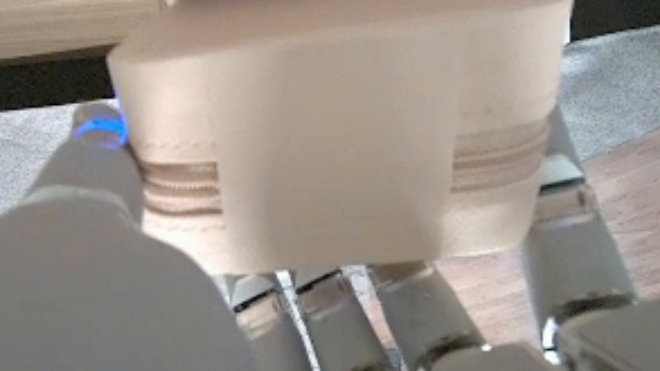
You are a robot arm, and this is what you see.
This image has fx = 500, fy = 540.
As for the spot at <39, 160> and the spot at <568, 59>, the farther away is the spot at <568, 59>.
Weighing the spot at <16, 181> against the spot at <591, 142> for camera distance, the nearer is the spot at <16, 181>.
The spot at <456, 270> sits 23.0 inches from the camera.
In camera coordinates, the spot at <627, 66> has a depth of 24.3 inches.
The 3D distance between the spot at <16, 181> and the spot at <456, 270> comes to 19.6 inches.
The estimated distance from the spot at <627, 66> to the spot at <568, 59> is 2.4 inches.
